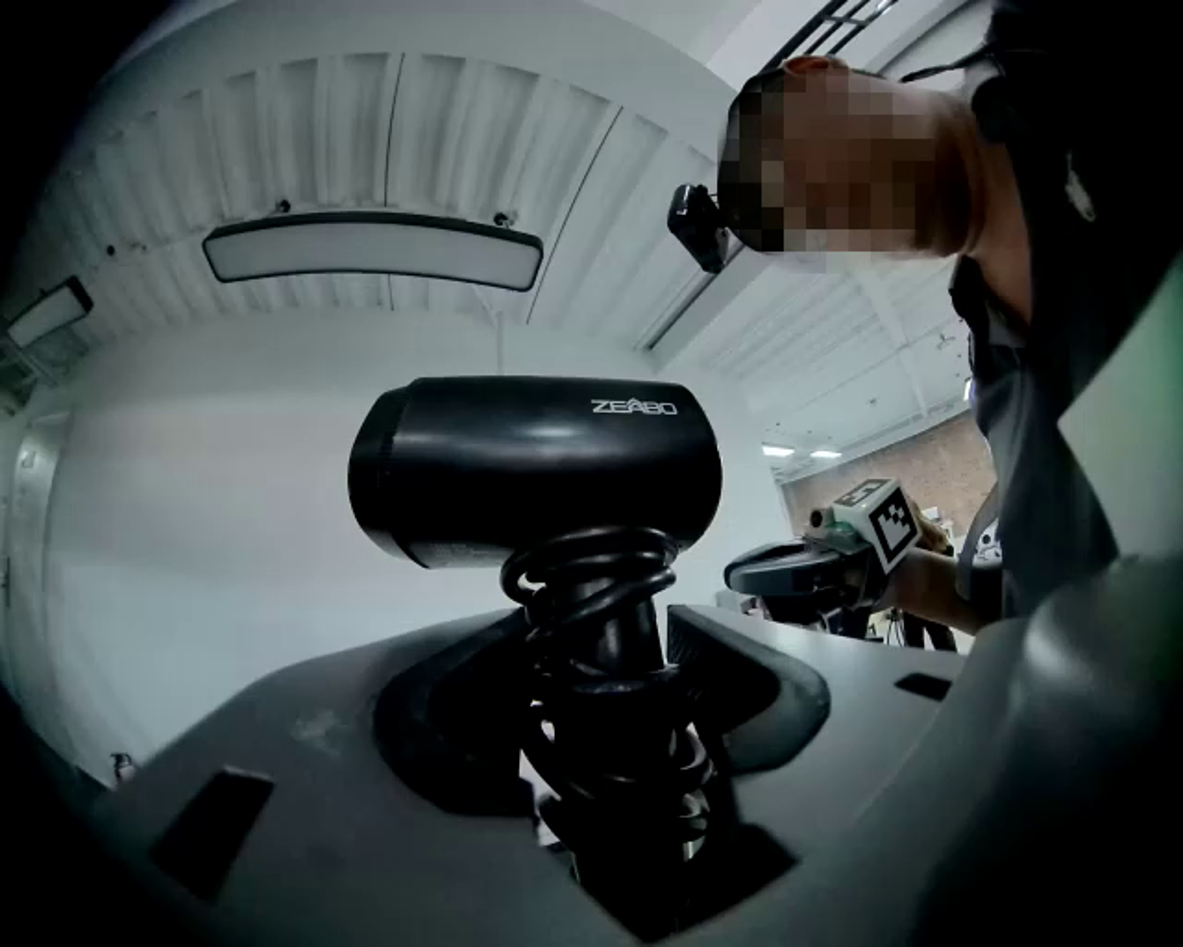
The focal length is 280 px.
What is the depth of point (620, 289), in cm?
125.5
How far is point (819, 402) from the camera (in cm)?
235.4
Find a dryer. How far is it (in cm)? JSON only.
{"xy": [538, 472], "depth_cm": 9.3}
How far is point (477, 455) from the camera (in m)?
0.090
